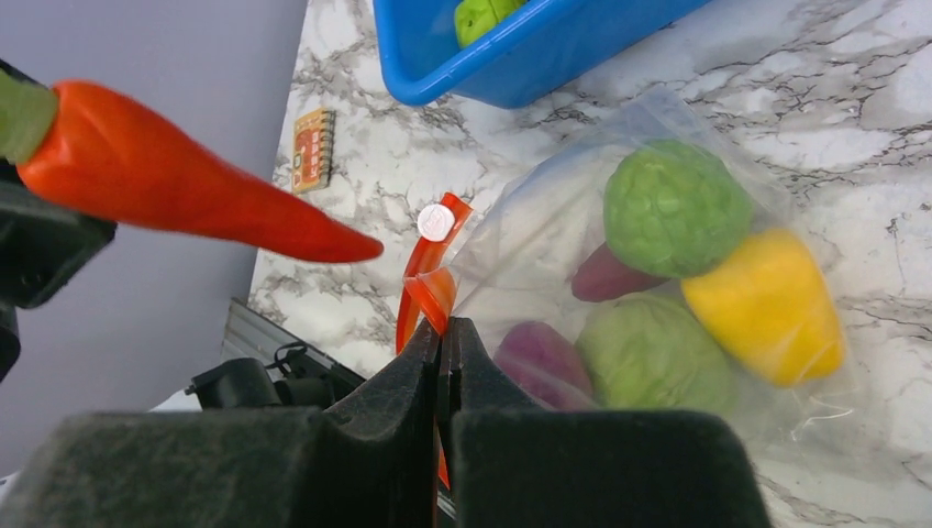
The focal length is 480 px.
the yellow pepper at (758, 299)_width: 59 millimeters
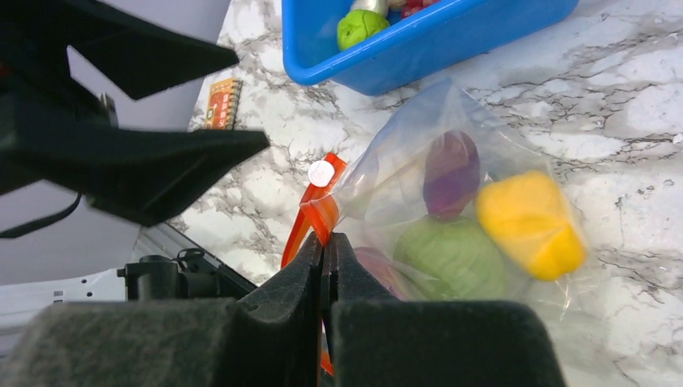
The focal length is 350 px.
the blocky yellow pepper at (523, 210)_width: 62 millimeters
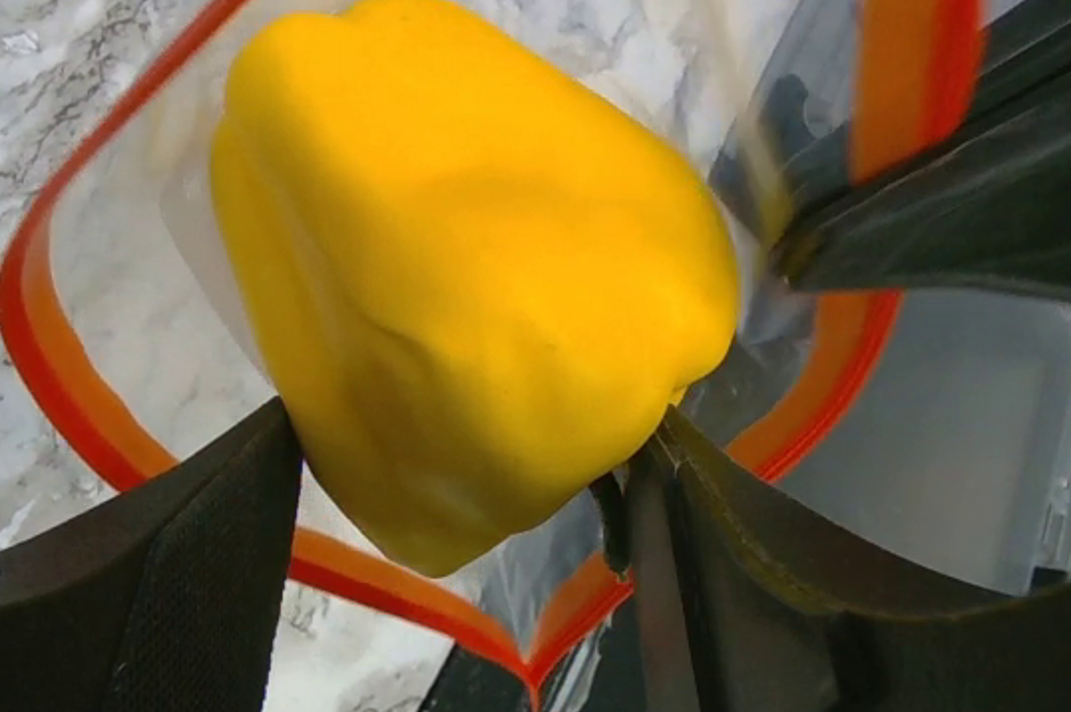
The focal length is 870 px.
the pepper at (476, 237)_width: 66 millimeters
